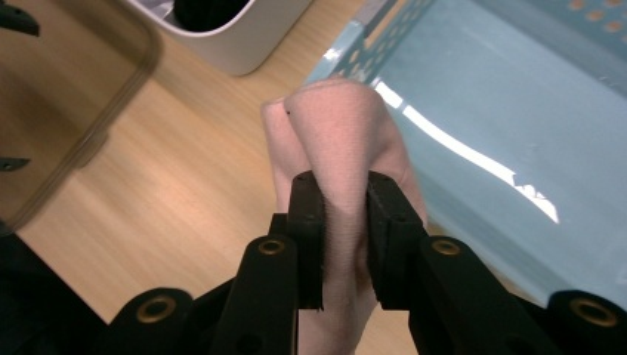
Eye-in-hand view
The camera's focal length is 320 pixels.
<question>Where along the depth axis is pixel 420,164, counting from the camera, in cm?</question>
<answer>Around 25.7 cm.</answer>
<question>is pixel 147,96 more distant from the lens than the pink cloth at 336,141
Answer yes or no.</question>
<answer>yes</answer>
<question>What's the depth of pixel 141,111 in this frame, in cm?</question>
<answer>Roughly 28.7 cm from the viewpoint.</answer>
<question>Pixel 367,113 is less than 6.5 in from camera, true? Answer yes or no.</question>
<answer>yes</answer>
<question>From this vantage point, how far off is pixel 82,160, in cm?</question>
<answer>It's 28.6 cm away.</answer>
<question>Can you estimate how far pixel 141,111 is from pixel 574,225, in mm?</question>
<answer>Approximately 368 mm.</answer>
